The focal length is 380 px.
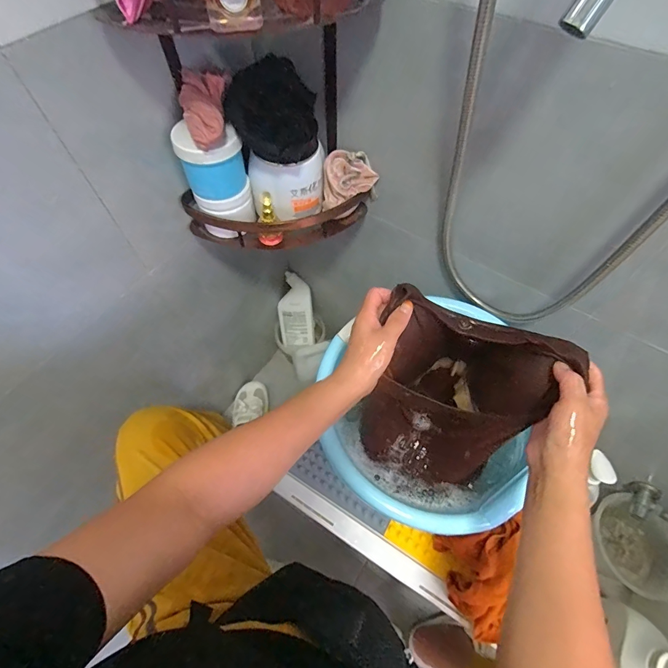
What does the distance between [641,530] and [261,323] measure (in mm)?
949

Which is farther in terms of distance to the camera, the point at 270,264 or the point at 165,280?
the point at 270,264

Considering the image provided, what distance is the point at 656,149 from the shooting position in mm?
363

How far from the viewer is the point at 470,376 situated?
50.0cm

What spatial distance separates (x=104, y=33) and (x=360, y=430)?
1.881ft

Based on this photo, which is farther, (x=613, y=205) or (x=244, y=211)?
(x=244, y=211)

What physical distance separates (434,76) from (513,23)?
0.097 metres

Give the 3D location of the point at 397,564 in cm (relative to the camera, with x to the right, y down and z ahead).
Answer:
(9.8, 35.9, 58.7)

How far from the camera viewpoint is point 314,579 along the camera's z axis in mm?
485

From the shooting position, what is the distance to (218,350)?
2.958 ft

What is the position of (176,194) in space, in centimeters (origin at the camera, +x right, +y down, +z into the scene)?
(-23.3, -20.6, 55.9)

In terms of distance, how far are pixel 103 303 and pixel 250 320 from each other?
1.374 ft

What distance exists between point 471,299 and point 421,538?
15.61 inches

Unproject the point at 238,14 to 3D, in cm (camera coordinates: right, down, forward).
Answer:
(-8.6, -28.8, 34.0)

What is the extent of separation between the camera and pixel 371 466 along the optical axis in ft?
1.850

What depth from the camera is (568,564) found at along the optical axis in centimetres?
30.5

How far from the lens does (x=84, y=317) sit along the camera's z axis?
1.756ft

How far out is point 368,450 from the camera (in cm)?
57.9

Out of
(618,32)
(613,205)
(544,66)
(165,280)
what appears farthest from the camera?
(165,280)

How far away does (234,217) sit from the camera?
57.8 cm

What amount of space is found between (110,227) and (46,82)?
173mm

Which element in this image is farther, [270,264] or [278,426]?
[270,264]

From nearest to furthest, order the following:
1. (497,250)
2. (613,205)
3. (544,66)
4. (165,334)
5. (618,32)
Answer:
(618,32) < (544,66) < (613,205) < (497,250) < (165,334)
